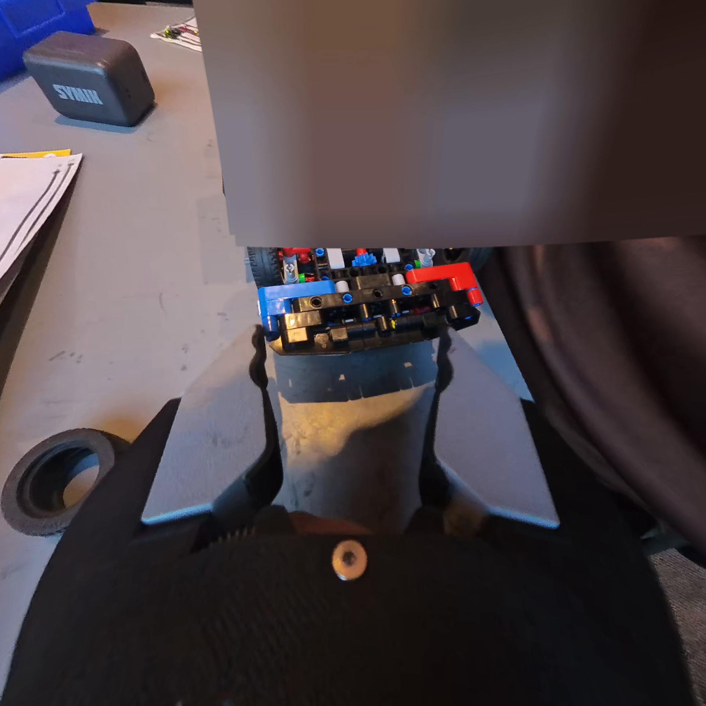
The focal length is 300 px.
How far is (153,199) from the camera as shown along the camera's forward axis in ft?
0.803

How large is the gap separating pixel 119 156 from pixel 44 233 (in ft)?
0.339

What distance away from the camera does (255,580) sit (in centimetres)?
4.7

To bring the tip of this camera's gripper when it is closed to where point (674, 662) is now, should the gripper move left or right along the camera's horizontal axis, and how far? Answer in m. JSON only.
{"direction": "right", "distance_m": 0.046}

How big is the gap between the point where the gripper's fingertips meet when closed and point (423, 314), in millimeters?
37

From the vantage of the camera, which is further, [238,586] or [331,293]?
[331,293]

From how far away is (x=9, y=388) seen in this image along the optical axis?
0.163 metres

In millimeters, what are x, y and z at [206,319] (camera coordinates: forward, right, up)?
(195, -97, 22)

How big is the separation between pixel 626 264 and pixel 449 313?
0.107 metres

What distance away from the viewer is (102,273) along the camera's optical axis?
8.09 inches

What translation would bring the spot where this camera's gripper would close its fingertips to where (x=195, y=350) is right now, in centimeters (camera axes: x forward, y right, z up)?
(3.2, -9.8, -1.3)

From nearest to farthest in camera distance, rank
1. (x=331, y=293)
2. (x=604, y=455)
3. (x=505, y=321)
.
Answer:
1. (x=331, y=293)
2. (x=604, y=455)
3. (x=505, y=321)

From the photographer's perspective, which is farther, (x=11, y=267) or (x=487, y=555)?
(x=11, y=267)

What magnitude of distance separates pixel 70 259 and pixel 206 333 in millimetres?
119

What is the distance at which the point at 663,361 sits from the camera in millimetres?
152

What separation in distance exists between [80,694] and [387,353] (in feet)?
0.566

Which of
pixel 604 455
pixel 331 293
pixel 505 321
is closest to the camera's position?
pixel 331 293

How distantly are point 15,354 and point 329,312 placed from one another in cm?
18.8

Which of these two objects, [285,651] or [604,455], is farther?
[604,455]

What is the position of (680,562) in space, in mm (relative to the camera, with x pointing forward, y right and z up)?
(817, 904, -578)

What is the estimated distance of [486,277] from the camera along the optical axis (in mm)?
238

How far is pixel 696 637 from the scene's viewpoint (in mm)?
738

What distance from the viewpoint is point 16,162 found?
0.820 ft

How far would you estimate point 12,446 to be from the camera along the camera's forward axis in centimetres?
15.0

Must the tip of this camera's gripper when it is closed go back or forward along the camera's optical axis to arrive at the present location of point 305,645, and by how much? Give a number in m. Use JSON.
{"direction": "back", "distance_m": 0.111}

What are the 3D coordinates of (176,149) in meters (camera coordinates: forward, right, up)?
(0.280, -0.167, 0.192)

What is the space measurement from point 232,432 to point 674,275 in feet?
0.708
